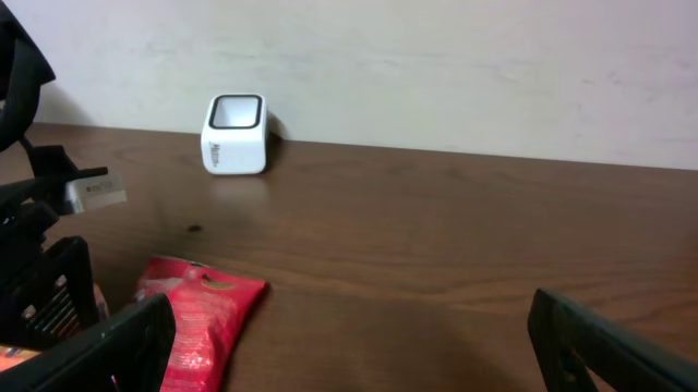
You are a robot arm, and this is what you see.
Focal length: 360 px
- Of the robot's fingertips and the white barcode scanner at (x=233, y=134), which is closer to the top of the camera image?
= The white barcode scanner at (x=233, y=134).
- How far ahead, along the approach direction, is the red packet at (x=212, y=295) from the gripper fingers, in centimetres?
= 14.1
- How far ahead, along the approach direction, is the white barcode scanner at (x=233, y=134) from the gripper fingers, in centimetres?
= 39.6
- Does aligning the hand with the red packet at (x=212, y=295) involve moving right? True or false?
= False.
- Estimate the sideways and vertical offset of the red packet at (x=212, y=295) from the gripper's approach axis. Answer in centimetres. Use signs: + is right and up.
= (-10.3, -11.2)
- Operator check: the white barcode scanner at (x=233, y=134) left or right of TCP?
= left
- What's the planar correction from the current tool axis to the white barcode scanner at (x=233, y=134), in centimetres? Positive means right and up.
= (-15.4, -5.3)
